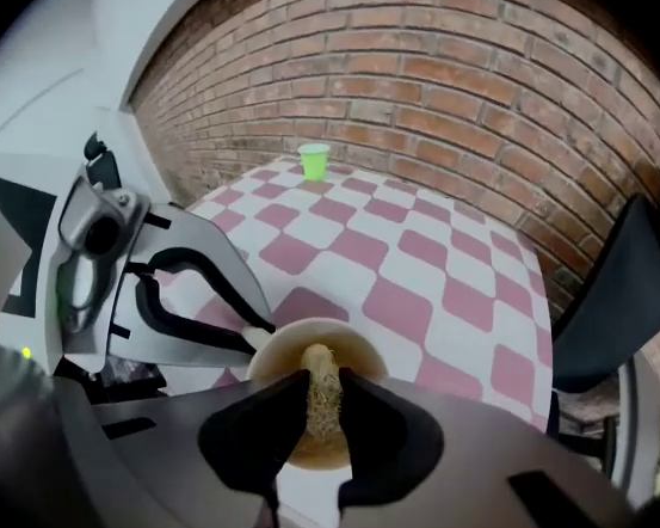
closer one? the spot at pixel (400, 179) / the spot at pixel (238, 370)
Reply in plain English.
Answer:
The spot at pixel (400, 179) and the spot at pixel (238, 370) differ in depth, and the closer of them is the spot at pixel (238, 370).
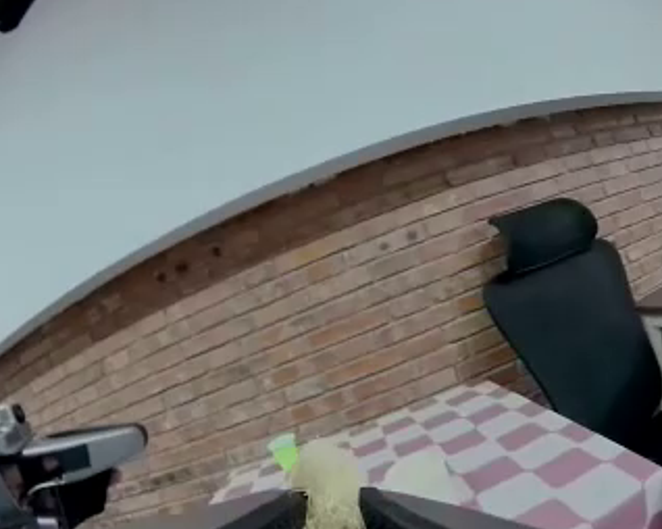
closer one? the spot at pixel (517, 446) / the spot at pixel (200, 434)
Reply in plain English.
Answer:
The spot at pixel (517, 446) and the spot at pixel (200, 434) differ in depth, and the closer of them is the spot at pixel (517, 446).
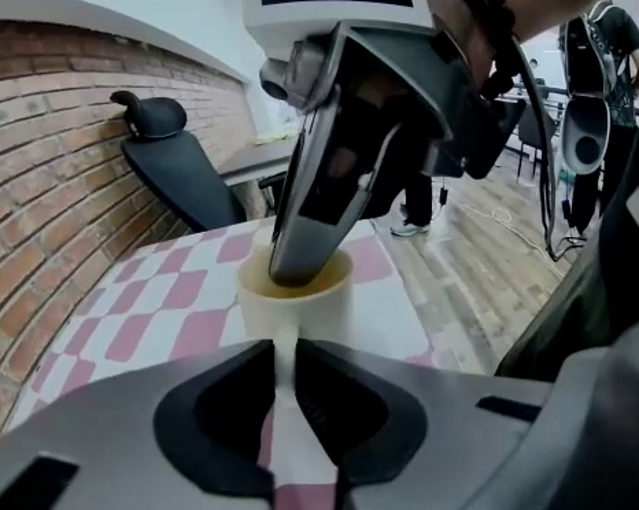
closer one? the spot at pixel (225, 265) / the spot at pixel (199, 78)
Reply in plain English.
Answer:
The spot at pixel (225, 265) and the spot at pixel (199, 78) differ in depth, and the closer of them is the spot at pixel (225, 265).
